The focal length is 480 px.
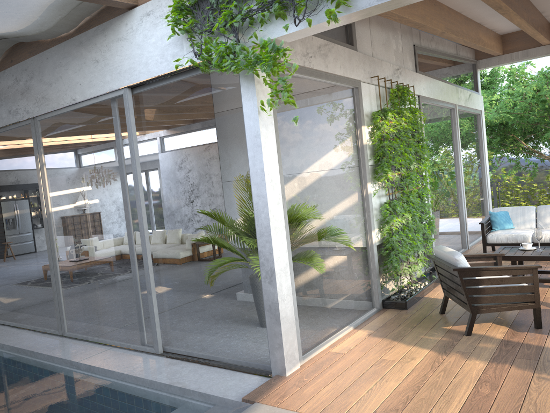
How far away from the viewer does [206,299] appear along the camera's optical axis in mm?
4533

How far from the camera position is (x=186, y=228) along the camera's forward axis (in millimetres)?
4593

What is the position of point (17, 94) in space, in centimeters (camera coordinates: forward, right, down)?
(597, -323, -140)

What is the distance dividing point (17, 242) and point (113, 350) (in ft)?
7.73

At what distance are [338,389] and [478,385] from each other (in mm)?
1007

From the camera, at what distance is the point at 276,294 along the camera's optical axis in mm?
3919

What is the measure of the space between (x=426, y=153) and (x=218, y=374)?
405cm

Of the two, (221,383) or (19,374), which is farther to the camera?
(19,374)

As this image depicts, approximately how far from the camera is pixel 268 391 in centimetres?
371

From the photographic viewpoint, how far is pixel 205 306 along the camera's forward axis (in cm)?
455

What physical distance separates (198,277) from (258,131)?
1593 mm

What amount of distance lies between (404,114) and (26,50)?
472 centimetres

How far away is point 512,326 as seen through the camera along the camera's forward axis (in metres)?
4.56

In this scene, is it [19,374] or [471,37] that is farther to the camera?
[471,37]

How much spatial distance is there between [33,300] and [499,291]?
18.5 ft

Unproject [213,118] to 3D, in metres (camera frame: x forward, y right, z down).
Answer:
(4.24, -0.55, -0.79)

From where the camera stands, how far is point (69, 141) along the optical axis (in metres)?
5.44

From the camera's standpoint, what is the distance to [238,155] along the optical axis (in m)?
4.12

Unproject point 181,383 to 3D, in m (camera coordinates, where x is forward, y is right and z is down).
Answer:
(4.11, -0.80, 1.53)

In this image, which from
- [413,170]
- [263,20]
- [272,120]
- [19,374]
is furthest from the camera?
[413,170]

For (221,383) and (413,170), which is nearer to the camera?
(221,383)

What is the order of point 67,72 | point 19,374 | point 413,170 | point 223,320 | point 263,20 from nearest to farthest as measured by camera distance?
1. point 263,20
2. point 223,320
3. point 19,374
4. point 67,72
5. point 413,170

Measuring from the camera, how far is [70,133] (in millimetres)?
5419
